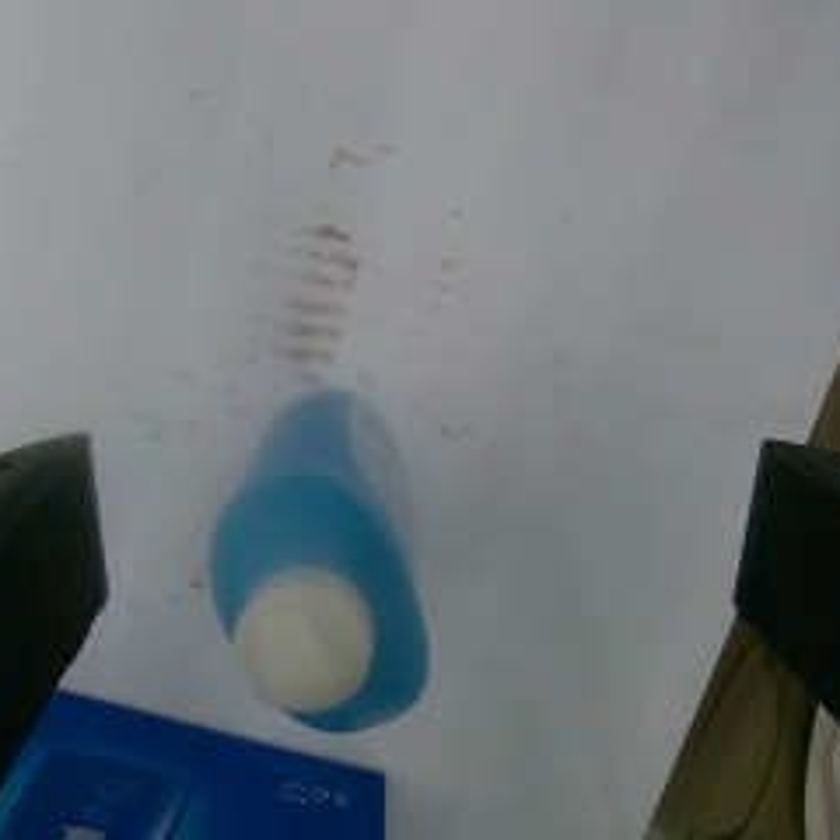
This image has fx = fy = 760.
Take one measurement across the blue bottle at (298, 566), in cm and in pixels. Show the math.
Physical size ≈ 5.3 cm
Edges: (210, 579), (404, 551)
Apparent size = sqrt((404 - 210)^2 + (579 - 551)^2) = 196 px
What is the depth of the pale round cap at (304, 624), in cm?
17.4
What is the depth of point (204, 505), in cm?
37.0
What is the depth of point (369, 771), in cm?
38.6
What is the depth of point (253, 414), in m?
0.361
